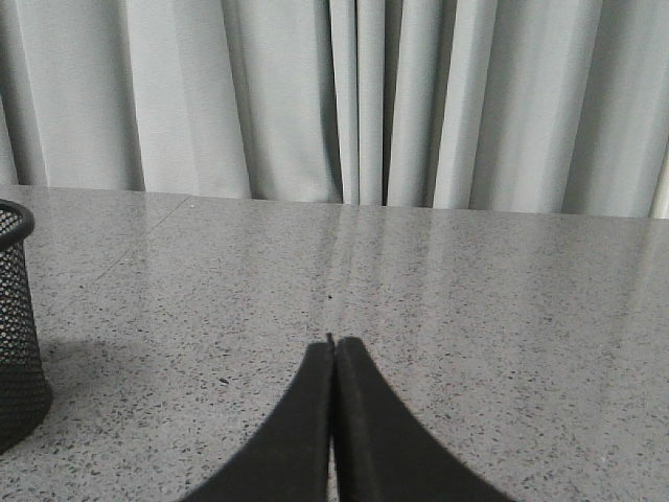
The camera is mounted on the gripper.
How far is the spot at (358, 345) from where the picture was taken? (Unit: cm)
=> The camera's distance to the spot at (358, 345) comes out to 11 centimeters.
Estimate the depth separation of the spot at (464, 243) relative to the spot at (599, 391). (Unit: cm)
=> The additional distance from the camera to the spot at (464, 243), beyond the spot at (599, 391), is 22 centimeters.
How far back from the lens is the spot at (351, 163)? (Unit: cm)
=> The photo places the spot at (351, 163) at a depth of 61 centimeters.
